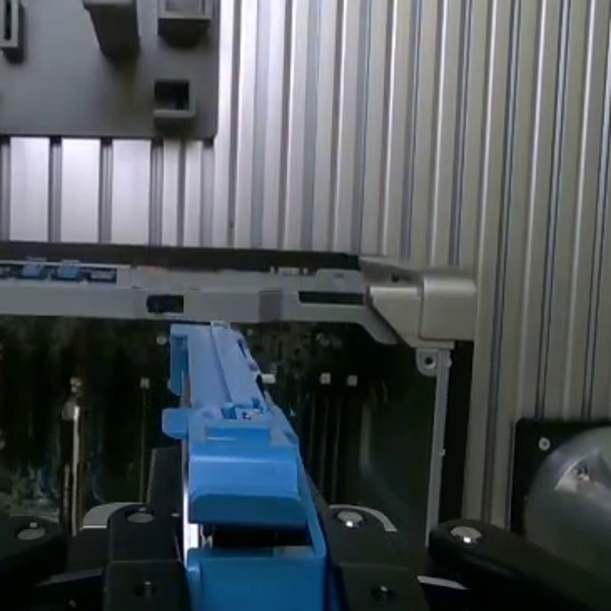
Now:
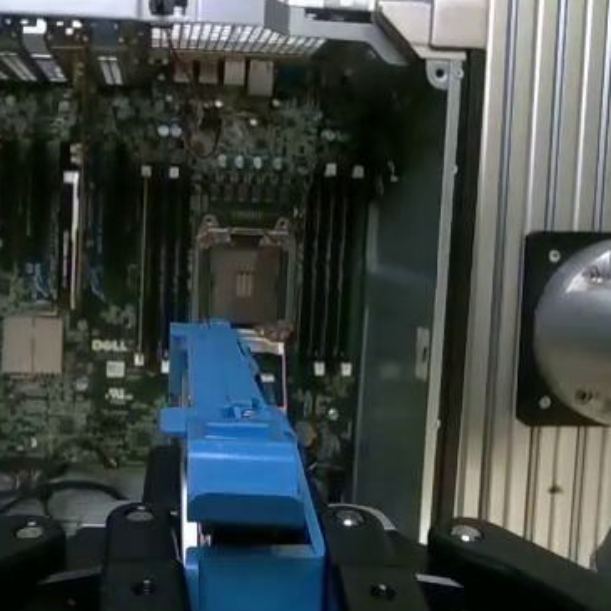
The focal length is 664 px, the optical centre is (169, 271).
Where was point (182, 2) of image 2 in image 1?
[179, 300]
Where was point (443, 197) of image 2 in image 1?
[431, 476]
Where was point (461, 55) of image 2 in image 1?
[450, 345]
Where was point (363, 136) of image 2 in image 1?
[355, 347]
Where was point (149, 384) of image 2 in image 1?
hidden
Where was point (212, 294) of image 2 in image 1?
hidden
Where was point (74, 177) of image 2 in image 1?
[74, 413]
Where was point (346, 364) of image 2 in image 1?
hidden
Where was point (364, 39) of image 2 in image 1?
[355, 320]
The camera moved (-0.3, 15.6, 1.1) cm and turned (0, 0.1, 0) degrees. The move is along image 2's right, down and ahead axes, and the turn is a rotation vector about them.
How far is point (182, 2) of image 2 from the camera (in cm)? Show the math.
Same point in image 1: (179, 300)
Lens distortion: small
With the camera's turn undone = (179, 300) rotated by (0, -0.1, 0) degrees = (178, 300)
Shift in y = 300 - 2 = 298 px
Pixels from centre = 300 - 271 = 29 px
Depth = (focal length * move down - pixels from centre * move ahead) / shift = (664 * 15.6 - 29 * 1.1) / 298 = (10358.4 - 31.9) / 298 = 10326.5 / 298 = 34.7 cm
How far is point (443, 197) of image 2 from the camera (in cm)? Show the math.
Same point in image 1: (431, 476)
Lens distortion: small
With the camera's turn undone = (431, 476) rotated by (0, -0.1, 0) degrees = (430, 476)
Shift in y = 476 - 197 = 279 px
Pixels from centre = 476 - 271 = 205 px
Depth = (focal length * move down - pixels from centre * move ahead) / shift = (664 * 15.6 - 205 * 1.1) / 279 = (10358.4 - 225.5) / 279 = 10132.9 / 279 = 36.3 cm
